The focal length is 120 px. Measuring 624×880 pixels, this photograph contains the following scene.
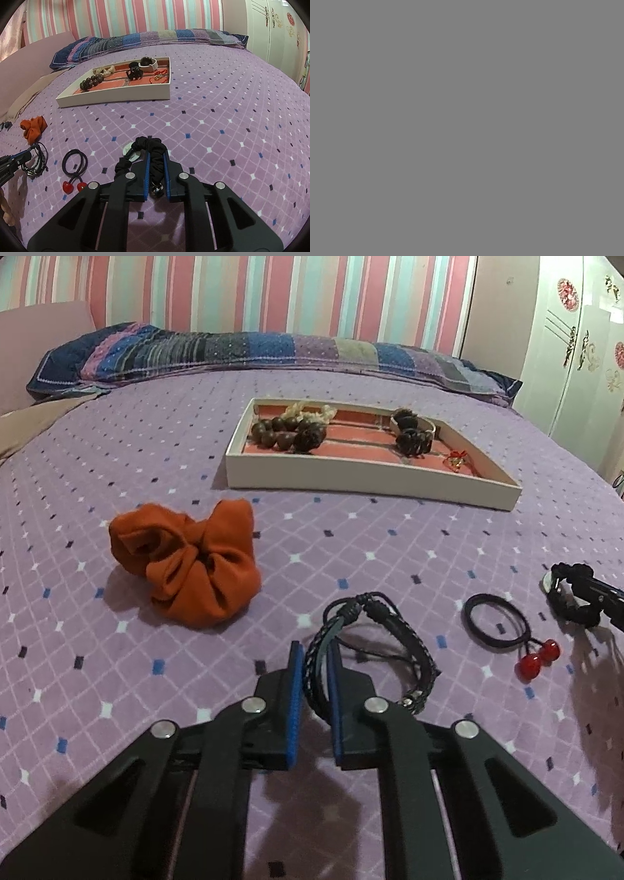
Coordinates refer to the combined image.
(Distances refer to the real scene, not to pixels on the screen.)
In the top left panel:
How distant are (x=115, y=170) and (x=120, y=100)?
16.8cm

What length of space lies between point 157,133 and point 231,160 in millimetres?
109

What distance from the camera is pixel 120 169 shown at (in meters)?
0.117

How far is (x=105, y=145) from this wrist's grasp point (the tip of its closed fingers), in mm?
81

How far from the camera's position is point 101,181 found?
0.124 m

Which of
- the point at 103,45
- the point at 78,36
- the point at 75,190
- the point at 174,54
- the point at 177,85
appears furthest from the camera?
the point at 78,36

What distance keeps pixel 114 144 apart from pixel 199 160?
0.117 m

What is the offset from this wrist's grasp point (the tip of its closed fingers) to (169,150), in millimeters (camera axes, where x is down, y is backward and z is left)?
(-2, -20, -17)

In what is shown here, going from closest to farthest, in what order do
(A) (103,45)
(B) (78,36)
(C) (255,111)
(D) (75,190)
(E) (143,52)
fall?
(D) (75,190) → (C) (255,111) → (E) (143,52) → (A) (103,45) → (B) (78,36)

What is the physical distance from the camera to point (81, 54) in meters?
0.930

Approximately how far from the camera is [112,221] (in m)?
0.038

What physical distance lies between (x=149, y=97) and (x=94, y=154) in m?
0.149

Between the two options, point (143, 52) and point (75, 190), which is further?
point (143, 52)

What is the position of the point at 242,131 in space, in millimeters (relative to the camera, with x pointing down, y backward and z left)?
(13, -153, -140)

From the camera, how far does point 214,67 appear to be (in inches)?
14.59

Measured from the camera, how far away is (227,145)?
141 millimetres

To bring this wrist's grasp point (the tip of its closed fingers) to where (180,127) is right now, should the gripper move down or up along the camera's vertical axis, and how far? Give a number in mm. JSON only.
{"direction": "up", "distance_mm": 30}

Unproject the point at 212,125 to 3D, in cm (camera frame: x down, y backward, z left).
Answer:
(0.3, -17.1, -8.9)

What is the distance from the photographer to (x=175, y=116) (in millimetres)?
195

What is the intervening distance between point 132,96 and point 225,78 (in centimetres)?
27.9

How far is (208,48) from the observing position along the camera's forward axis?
67.0cm

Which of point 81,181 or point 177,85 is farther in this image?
point 177,85

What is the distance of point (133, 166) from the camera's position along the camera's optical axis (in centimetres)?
8.6

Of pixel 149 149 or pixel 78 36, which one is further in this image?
pixel 78 36

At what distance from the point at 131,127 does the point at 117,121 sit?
0.108ft

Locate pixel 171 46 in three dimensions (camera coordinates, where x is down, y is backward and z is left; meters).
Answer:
(-0.548, -0.732, -0.124)

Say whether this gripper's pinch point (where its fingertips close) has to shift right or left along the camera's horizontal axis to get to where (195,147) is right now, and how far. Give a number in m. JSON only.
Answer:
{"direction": "right", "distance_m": 0.052}
